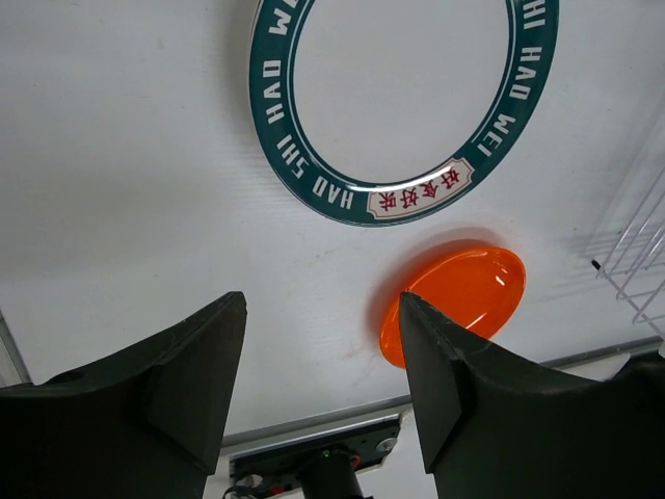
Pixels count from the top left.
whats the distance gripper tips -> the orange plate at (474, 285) ~26.0 centimetres
